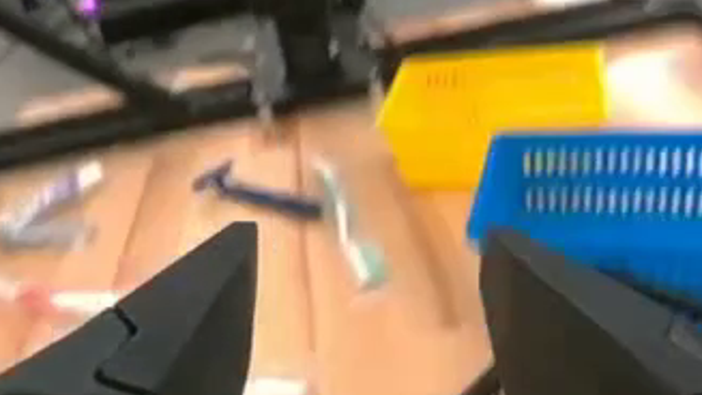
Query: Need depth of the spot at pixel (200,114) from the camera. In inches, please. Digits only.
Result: 26
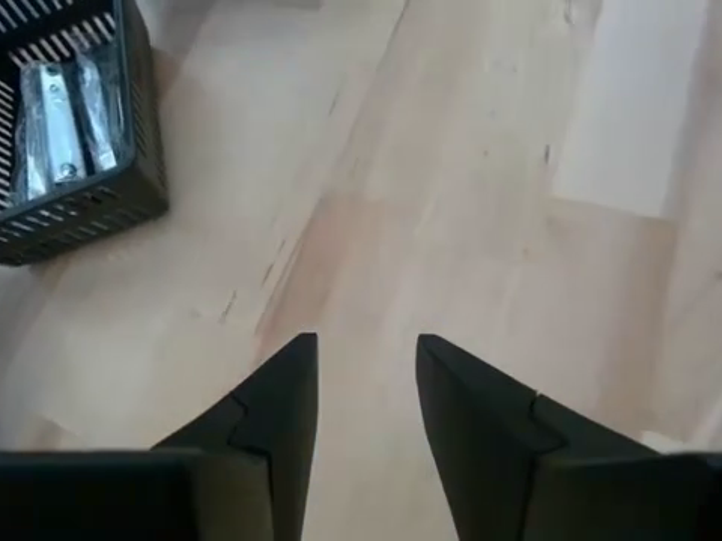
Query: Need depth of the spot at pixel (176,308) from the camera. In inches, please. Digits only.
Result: 8
